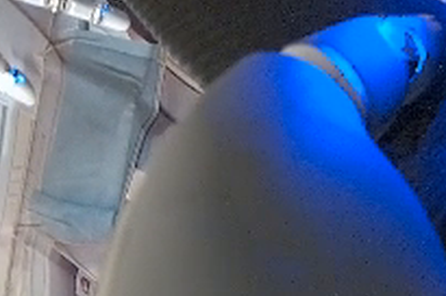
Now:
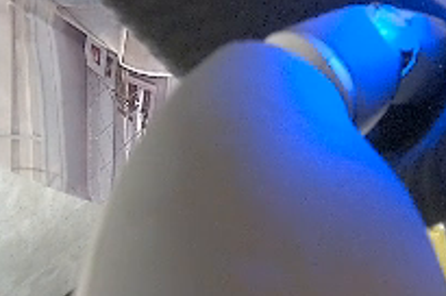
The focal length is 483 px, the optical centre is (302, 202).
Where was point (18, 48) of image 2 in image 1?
[13, 275]
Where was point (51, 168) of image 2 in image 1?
out of view
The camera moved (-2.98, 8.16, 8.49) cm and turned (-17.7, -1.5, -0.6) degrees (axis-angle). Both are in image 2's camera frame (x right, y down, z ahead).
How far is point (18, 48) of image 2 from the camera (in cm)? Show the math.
Match in image 1: (13, 275)
Lens distortion: small, but non-square pixels can throw off triangulation
Depth by eye ~ 86.7 cm
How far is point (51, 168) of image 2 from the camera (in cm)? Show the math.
Match in image 1: out of view, so can't triangulate
Depth by eye ~ 97.2 cm
